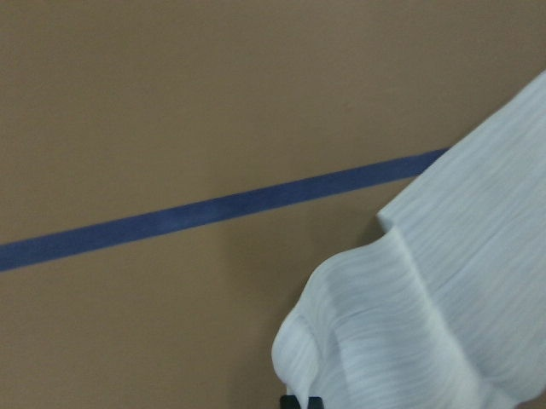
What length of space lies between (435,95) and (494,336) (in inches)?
4.66

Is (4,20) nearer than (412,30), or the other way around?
(4,20)

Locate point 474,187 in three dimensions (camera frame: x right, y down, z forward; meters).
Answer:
(0.095, -0.009, 0.188)

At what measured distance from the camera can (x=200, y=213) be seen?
16.5 cm

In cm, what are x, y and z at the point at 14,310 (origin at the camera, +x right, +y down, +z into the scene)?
(-9.9, 4.0, 15.1)

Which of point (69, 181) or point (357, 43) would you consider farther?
point (357, 43)

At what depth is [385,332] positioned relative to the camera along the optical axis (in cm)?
17.7

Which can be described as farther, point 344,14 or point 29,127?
point 344,14

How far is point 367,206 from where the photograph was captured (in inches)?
7.05

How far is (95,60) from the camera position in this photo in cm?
15.8

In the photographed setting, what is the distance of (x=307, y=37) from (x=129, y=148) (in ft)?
0.296

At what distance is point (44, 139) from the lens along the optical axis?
0.154m

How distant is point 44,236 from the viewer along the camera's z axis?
0.503 feet

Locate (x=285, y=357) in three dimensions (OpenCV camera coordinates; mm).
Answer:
(5, 62, 163)

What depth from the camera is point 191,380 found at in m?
0.163

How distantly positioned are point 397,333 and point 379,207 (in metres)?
0.057

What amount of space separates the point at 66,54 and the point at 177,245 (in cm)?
8.7

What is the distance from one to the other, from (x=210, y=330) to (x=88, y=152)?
0.285ft

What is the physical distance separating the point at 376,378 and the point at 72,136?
0.539ft

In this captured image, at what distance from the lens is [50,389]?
15.3 cm

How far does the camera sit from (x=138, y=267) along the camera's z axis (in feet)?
0.524
